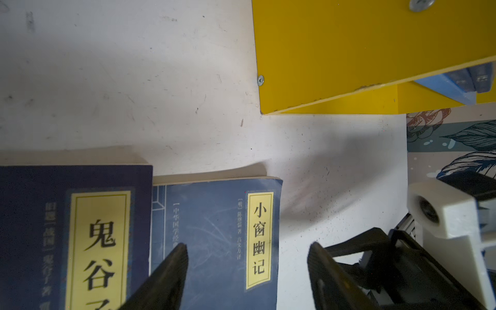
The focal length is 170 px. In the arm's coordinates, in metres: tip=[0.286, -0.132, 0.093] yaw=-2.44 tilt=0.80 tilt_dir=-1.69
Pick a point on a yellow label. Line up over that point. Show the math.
Yellow label: at (99, 235)
Where the gripper would land: (194, 216)
Offset right in the image ~ -0.064 m
Offset up in the image ~ 0.003 m
Image right, in the arm's axes = (cos(yaw), sin(yaw)) = (cos(-2.44), sin(-2.44)) = (-0.764, -0.645)
Image up, in the arm's axes = (-sin(yaw), cos(yaw)) = (0.645, -0.764)
Move = offset right * image right + offset up * image up = -0.064 * (-0.764, -0.645) + 0.003 * (0.645, -0.764) = (0.051, 0.039) m
New position = tip + move = (0.286, -0.132) + (0.051, 0.039) = (0.337, -0.093) m
Distance to move = sqrt(0.051**2 + 0.039**2) = 0.064 m
Lined up to begin with (within 0.02 m)? 0.064 >= 0.02, so no
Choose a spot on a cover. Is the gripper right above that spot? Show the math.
Cover: at (221, 216)
Where the gripper would land: (194, 216)
Offset right in the image ~ 0.025 m
Offset up in the image ~ -0.004 m
Image right, in the arm's axes = (cos(yaw), sin(yaw)) = (cos(-2.44), sin(-2.44)) = (-0.764, -0.645)
Image up, in the arm's axes = (-sin(yaw), cos(yaw)) = (0.645, -0.764)
Move = offset right * image right + offset up * image up = 0.025 * (-0.764, -0.645) + (-0.004) * (0.645, -0.764) = (-0.022, -0.013) m
New position = tip + move = (0.286, -0.132) + (-0.022, -0.013) = (0.264, -0.145) m
Distance to move = sqrt((-0.022)**2 + (-0.013)**2) = 0.026 m
Lined up (within 0.02 m)? 0.026 >= 0.02, so no
